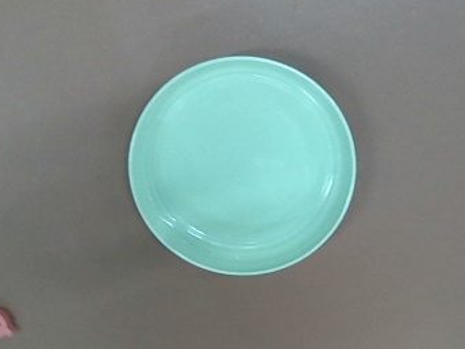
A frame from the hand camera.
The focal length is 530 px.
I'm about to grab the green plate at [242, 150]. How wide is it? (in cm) 19.8 centimeters.
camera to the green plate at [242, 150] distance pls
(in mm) 474 millimeters.
